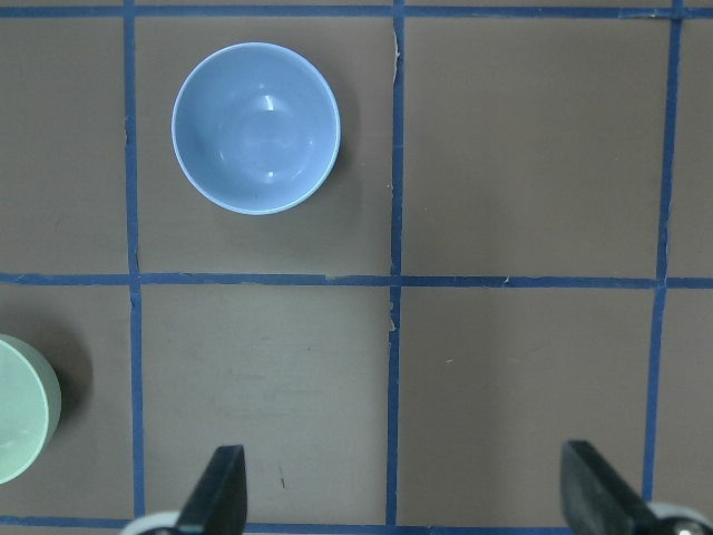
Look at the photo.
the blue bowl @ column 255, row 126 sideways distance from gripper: left: 106 mm
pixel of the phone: no phone visible
